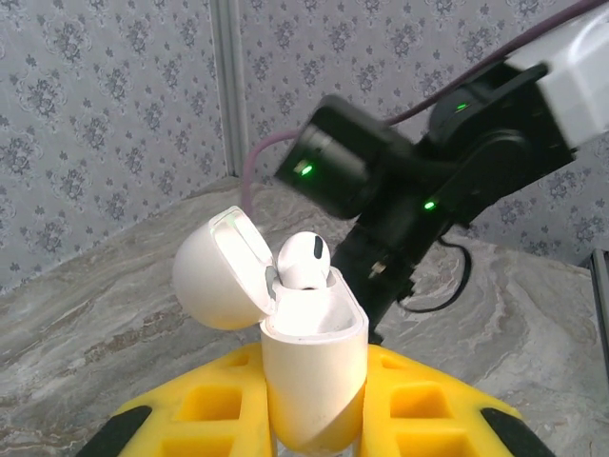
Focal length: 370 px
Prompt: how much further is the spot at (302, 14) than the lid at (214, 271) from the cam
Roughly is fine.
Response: 614 mm

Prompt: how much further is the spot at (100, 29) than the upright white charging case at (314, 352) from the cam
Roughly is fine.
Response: 481 mm

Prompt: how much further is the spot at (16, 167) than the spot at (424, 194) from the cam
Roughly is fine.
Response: 273 mm

